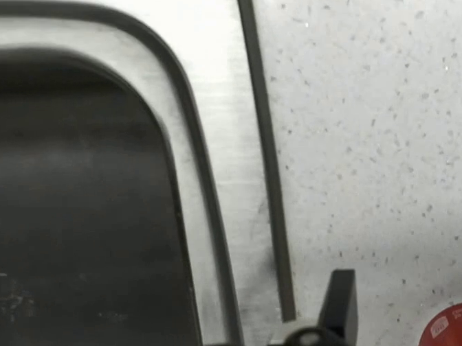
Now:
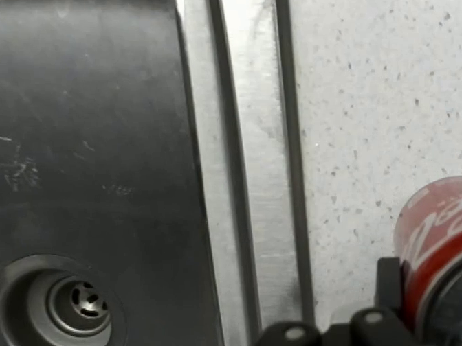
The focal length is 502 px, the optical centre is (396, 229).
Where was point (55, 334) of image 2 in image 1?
out of view
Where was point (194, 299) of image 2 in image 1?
out of view
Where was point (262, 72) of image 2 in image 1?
[258, 265]
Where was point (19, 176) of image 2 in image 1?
[16, 308]
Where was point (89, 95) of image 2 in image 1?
[83, 231]
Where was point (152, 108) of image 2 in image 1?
[145, 241]
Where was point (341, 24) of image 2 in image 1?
[330, 219]
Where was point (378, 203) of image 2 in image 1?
out of view
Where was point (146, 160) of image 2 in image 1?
[141, 288]
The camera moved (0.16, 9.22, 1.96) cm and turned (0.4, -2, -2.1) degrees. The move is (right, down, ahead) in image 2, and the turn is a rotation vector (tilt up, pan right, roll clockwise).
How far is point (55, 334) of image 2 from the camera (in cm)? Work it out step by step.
Match in image 1: out of view, so can't triangulate
Depth ≈ 43.4 cm
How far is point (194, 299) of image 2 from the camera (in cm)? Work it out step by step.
Match in image 1: out of view, so can't triangulate
Depth ≈ 40.0 cm
